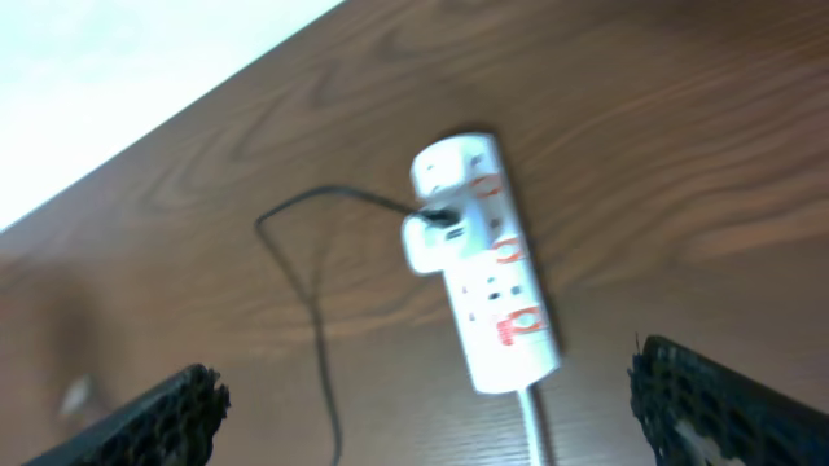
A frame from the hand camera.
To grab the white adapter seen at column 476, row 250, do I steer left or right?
right
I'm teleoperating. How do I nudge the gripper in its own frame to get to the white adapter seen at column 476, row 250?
4.6 centimeters right, 6.8 centimeters down, 20.1 centimeters forward
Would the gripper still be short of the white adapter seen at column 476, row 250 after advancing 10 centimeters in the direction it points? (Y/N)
Y
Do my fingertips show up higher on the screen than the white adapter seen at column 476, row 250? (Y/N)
N
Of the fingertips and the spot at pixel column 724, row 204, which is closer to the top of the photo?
the spot at pixel column 724, row 204
